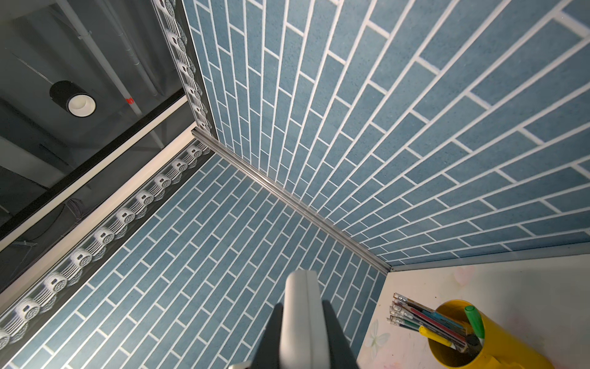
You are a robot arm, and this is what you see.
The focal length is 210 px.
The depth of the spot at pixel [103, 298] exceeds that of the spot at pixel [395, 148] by 8.5 inches.
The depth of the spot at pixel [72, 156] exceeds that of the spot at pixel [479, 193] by 56.2 inches.
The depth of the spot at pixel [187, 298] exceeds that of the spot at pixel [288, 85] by 8.8 inches.
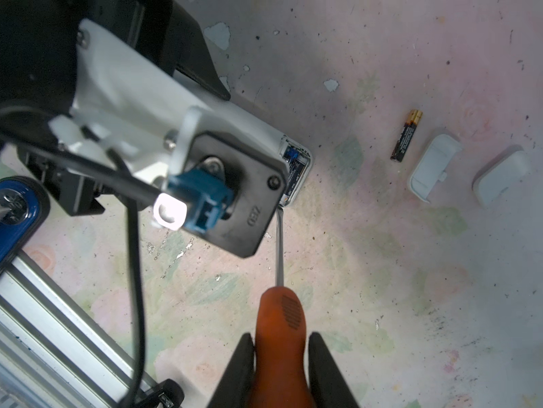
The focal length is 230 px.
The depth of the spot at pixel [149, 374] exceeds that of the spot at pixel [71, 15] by 5.7 inches.
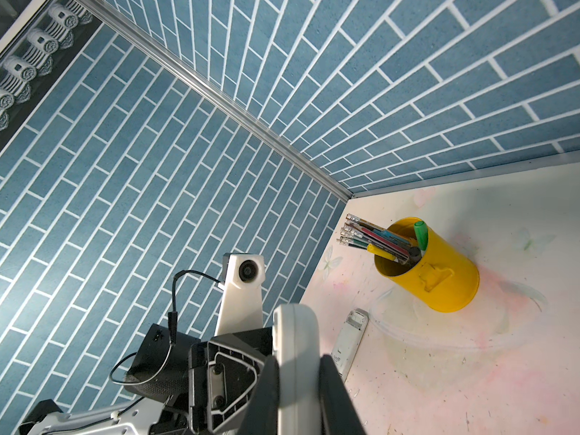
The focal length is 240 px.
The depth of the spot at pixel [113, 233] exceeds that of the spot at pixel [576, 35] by 16.5 inches.
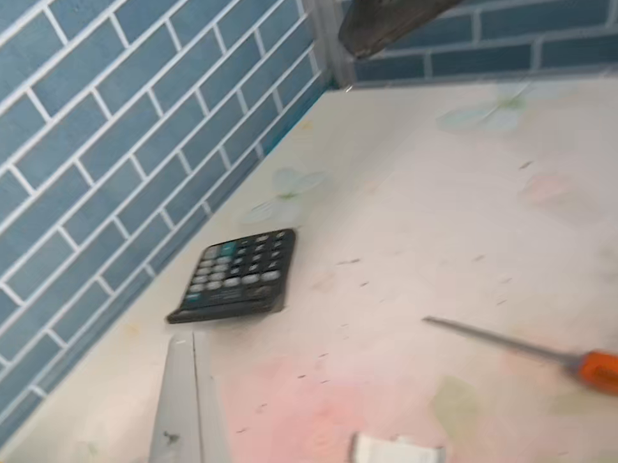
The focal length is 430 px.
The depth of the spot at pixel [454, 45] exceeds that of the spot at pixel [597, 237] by 10.7 inches.
